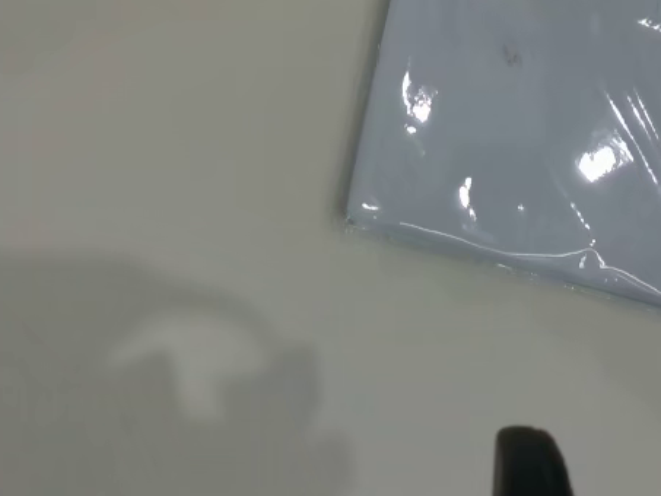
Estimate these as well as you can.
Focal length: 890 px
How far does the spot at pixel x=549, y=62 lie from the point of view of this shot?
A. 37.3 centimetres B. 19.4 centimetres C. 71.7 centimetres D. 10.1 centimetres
A
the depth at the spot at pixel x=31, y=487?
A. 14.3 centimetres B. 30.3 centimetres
B
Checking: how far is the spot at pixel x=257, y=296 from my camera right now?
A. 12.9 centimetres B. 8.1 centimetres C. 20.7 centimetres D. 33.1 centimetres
D
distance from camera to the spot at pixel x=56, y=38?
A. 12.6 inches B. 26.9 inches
A
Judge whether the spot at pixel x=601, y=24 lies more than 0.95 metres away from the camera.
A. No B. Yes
A
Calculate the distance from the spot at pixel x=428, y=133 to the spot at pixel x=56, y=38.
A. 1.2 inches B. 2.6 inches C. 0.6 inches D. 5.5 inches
D
